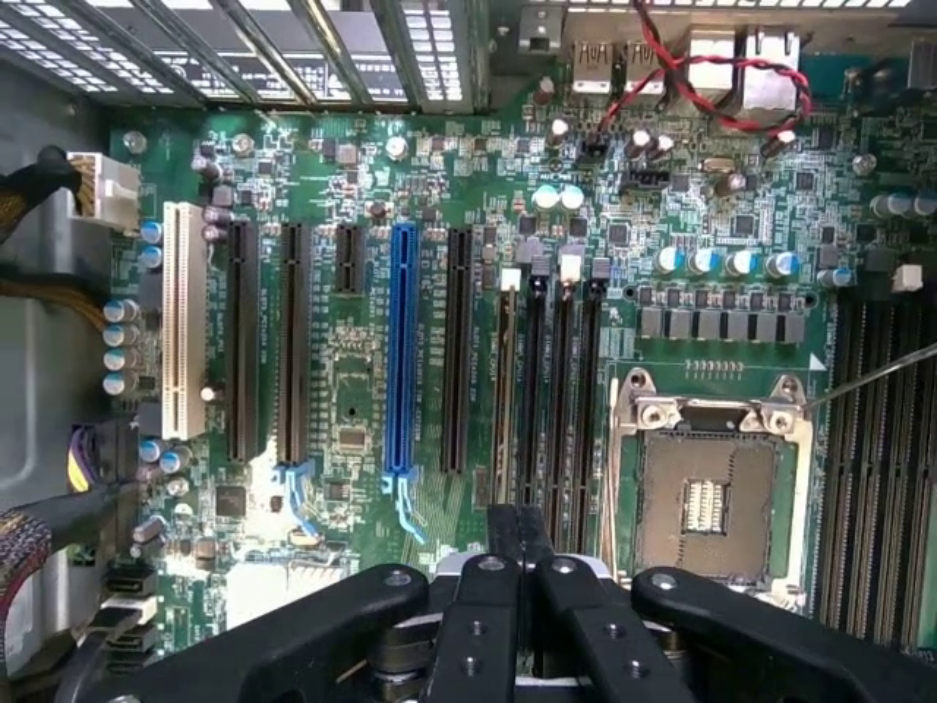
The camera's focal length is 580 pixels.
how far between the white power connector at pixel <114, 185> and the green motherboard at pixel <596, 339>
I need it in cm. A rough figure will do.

approximately 18 cm

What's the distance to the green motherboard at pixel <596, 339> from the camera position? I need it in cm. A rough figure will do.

approximately 21 cm

